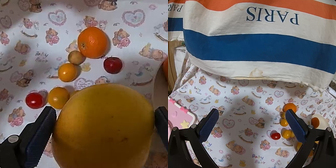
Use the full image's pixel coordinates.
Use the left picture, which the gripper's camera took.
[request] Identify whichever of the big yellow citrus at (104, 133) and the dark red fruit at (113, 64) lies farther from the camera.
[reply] dark red fruit
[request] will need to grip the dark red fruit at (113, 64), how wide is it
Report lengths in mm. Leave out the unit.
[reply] 28
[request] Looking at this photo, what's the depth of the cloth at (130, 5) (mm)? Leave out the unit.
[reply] 213
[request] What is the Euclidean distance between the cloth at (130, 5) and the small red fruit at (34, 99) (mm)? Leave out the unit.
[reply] 195
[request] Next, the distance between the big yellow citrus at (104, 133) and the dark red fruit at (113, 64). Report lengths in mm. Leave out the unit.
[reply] 139
